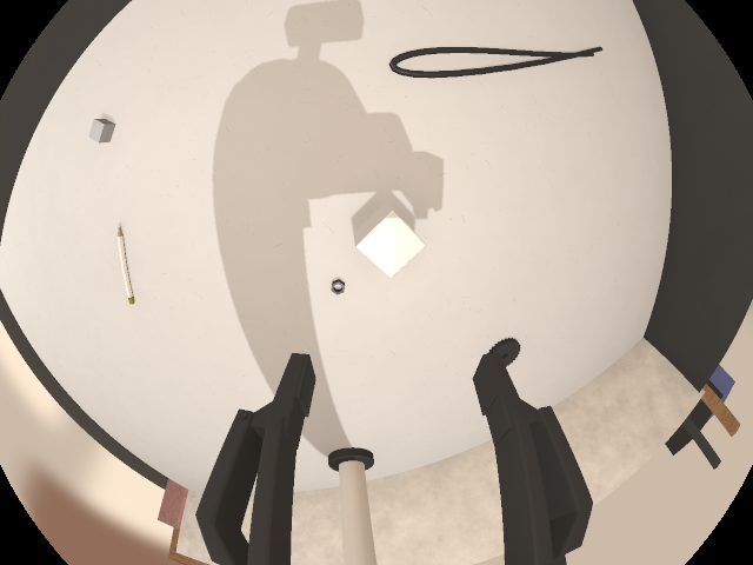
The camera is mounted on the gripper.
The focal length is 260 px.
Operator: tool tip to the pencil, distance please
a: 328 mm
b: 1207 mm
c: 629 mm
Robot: a
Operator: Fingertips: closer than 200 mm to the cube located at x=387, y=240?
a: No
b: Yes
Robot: b
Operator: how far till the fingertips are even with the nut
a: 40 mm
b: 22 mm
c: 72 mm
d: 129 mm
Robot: d
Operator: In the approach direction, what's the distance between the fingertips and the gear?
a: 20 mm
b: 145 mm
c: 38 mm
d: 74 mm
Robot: b
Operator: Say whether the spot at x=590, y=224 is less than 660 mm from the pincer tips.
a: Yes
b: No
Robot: a
